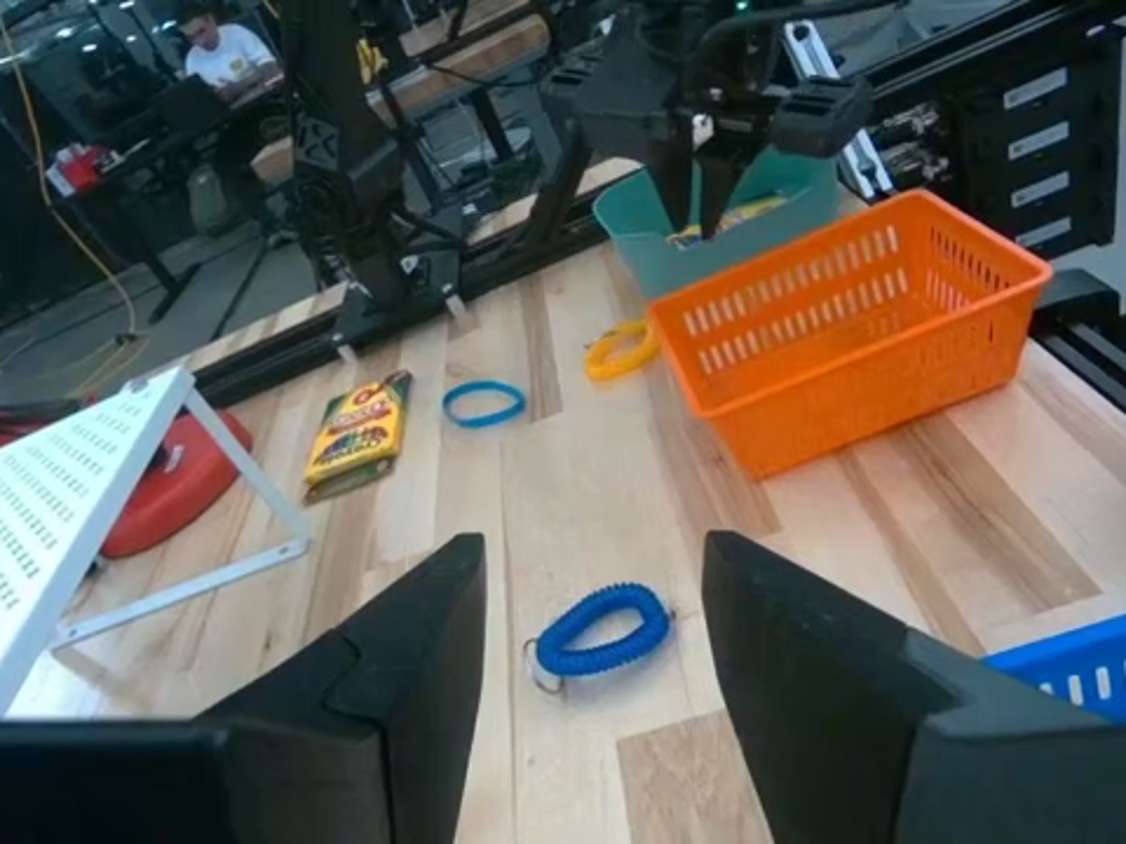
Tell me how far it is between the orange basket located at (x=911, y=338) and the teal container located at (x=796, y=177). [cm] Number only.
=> 25.8
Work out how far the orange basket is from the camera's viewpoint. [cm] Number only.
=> 30.9
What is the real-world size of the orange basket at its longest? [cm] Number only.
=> 16.7
